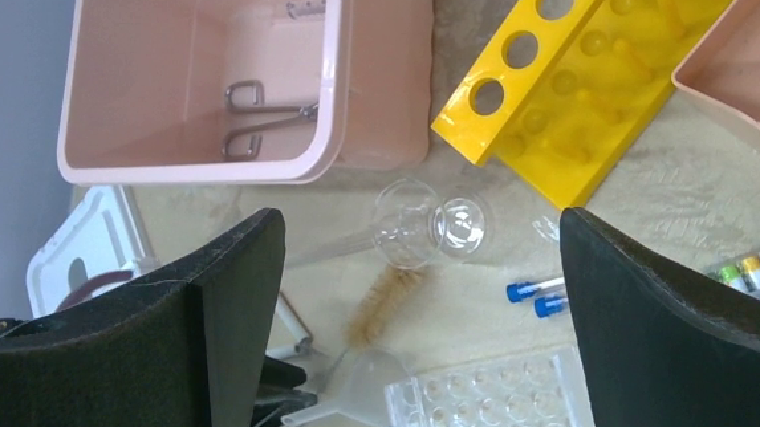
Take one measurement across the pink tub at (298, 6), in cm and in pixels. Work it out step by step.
Real size ~ 29.4 cm
Edge pixels: (76, 8), (432, 6)
Size in pixels = sqrt((432 - 76)**2 + (8 - 6)**2) = 356 px
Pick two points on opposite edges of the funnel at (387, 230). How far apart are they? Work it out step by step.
Real size ~ 5.8 cm
Edge pixels: (387, 186), (387, 260)
Size in pixels = 260 - 186 = 74 px
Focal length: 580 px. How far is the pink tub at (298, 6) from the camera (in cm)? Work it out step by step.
Depth = focal length * real size / size in pixels = 580 * 29.4 / 356 = 47.9 cm
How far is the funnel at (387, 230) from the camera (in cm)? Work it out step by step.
Depth = focal length * real size / size in pixels = 580 * 5.8 / 74 = 45.5 cm
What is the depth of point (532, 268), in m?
0.394
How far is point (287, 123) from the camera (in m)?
0.522
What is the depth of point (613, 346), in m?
0.106
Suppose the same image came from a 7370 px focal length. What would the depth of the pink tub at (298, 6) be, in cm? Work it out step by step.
Depth = focal length * real size / size in pixels = 7370 * 29.4 / 356 = 608.6 cm
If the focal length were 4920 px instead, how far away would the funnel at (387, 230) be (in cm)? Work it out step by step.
Depth = focal length * real size / size in pixels = 4920 * 5.8 / 74 = 385.6 cm
